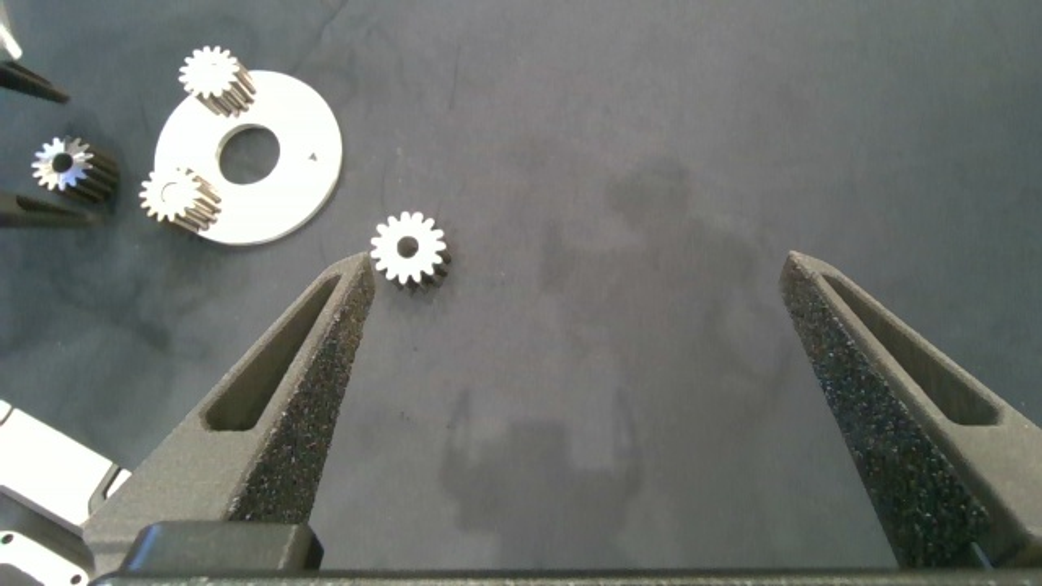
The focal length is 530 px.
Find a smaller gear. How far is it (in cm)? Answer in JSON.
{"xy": [411, 251], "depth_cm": 37.7}
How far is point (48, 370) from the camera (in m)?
0.369
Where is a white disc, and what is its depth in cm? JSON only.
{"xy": [269, 205], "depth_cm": 38.2}
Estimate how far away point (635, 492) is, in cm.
34.9
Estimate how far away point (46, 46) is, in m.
0.421
